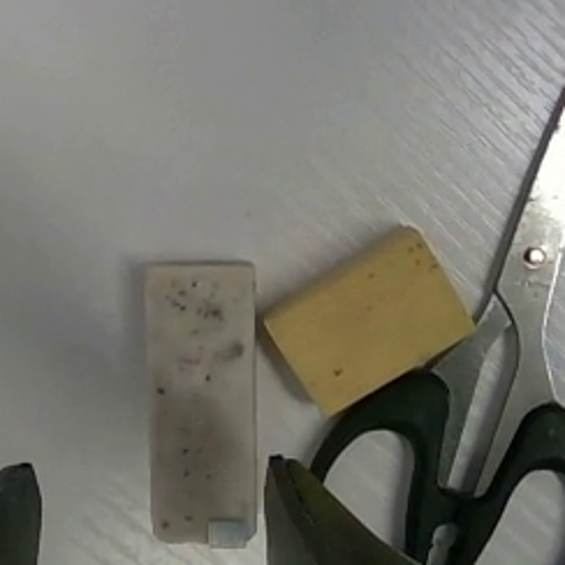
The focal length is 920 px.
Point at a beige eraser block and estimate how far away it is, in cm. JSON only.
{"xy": [387, 311], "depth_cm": 16.6}
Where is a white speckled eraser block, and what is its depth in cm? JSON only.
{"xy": [202, 304], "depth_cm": 17.5}
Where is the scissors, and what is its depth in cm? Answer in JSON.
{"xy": [422, 408], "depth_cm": 17.5}
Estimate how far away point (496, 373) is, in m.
0.175
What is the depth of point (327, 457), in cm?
17.9
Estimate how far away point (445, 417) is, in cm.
17.5
